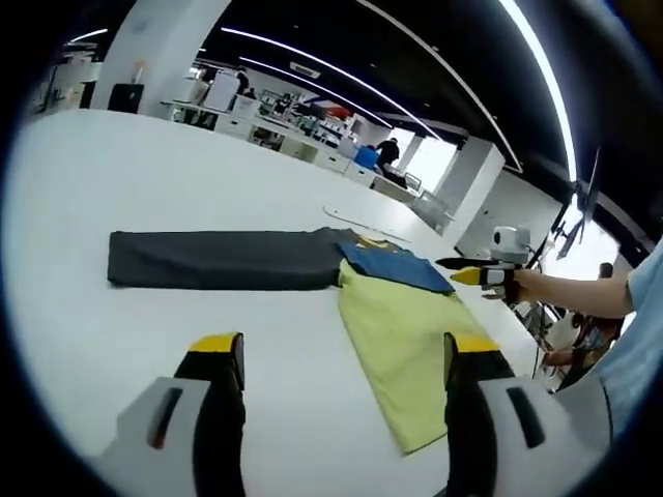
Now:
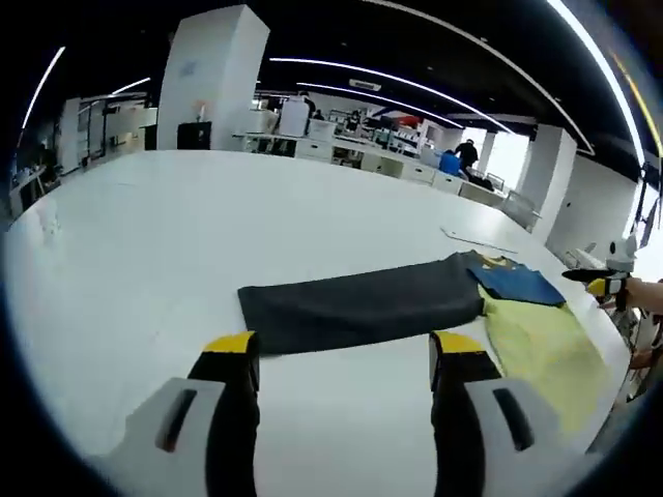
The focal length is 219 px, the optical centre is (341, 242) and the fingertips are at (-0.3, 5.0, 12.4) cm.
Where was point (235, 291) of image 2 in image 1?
[109, 235]
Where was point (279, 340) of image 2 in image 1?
[129, 276]
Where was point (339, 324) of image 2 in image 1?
[184, 270]
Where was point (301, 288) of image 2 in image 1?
[164, 236]
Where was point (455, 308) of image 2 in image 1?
[303, 273]
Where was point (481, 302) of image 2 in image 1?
[336, 273]
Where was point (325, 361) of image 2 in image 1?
[161, 300]
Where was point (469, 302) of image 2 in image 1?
[323, 271]
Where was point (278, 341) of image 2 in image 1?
[128, 276]
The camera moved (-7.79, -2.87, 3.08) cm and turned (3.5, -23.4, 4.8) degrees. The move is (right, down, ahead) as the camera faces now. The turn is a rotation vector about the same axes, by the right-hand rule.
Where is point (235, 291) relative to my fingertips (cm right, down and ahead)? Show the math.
In image 1: (109, 235)
Lens distortion: noticeable, but triangulation still works here
Corrected for the turn = (109, 235) rotated by (-3.5, 23.4, -4.8) degrees = (247, 260)
Parallax in y = 260 - 291 = -31 px
Pixels from centre = 260 - 242 = 18 px
Depth = (focal length × move down - pixels from centre × move ahead) / parallax = (219 × (-2.87) - 18 × 3.08) / (-31) = (-628.53 - 55.44) / (-31) = -683.97 / (-31) = 22.1 cm
Right of the camera ≈ -11.9 cm
Down from the camera ≈ 5.5 cm
Offset = (right, down, depth) - fingertips = (-11.9, 5.5, 22.1) - (-0.3, 5.0, 12.4) = (-11.6, 0.5, 9.7) cm
Between the fingers? no
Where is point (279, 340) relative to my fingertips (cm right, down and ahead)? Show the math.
In image 1: (129, 276)
Lens distortion: too large to triangulate
Depth ≈ 17.9 cm
Right of the camera ≈ -5.7 cm
Down from the camera ≈ 9.0 cm
Offset = (right, down, depth) - fingertips = (-5.7, 9.0, 17.9) - (-0.3, 5.0, 12.4) = (-5.4, 4.0, 5.5) cm
Between the fingers? no
